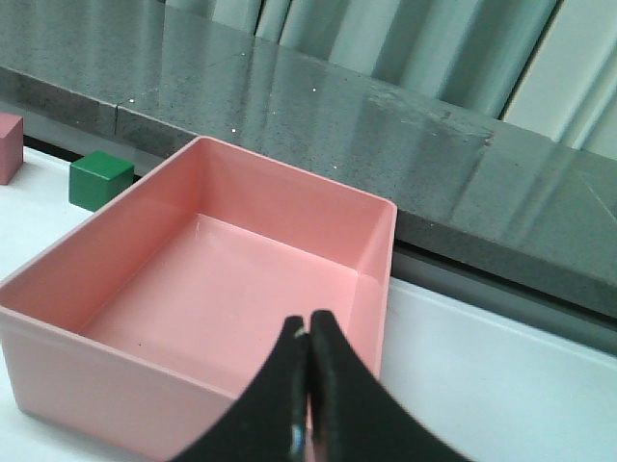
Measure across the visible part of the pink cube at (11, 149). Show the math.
True size: about 7.2 cm
Edge pixels: (11, 115), (11, 178)
Apparent size = 178 - 115 = 63 px
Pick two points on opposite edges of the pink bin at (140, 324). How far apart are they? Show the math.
True size: about 36.5 cm
Edge pixels: (9, 371), (395, 210)
Apparent size = sqrt((395 - 9)^2 + (371 - 210)^2) = 418 px
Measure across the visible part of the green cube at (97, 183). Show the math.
True size: about 6.9 cm
Edge pixels: (87, 209), (109, 154)
Apparent size = sqrt((109 - 87)^2 + (209 - 154)^2) = 59 px
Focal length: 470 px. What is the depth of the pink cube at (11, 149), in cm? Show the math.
Depth = focal length * true size / apparent size = 470 * 7.2 / 63 = 53.7 cm
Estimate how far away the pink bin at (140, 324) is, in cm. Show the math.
Depth = focal length * true size / apparent size = 470 * 36.5 / 418 = 41.0 cm
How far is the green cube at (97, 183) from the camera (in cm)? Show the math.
Depth = focal length * true size / apparent size = 470 * 6.9 / 59 = 55.0 cm
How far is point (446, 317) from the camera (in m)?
0.55
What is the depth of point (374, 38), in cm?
106.4
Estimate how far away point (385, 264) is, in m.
0.42
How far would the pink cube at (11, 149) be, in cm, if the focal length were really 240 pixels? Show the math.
Depth = focal length * true size / apparent size = 240 * 7.2 / 63 = 27.4 cm
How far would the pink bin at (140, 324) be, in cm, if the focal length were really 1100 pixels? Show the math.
Depth = focal length * true size / apparent size = 1100 * 36.5 / 418 = 96.1 cm
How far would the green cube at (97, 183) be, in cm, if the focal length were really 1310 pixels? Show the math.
Depth = focal length * true size / apparent size = 1310 * 6.9 / 59 = 153.2 cm
